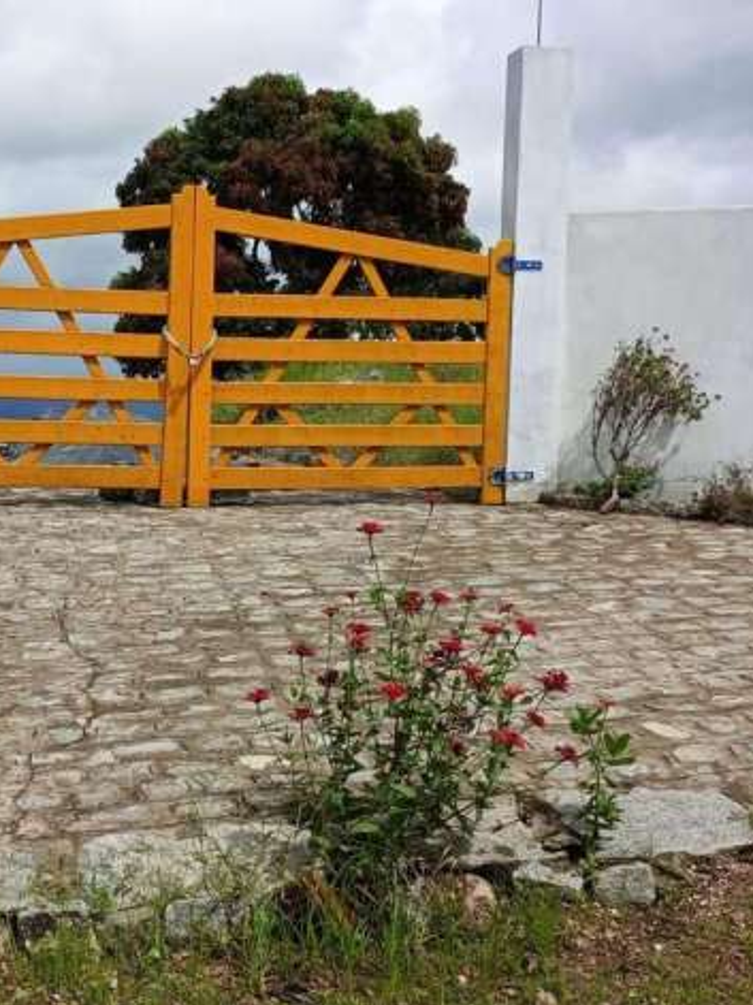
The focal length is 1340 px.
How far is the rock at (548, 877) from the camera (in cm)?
353.5
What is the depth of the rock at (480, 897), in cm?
346.6
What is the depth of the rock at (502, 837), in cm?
362.3
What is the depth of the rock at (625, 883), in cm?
357.2
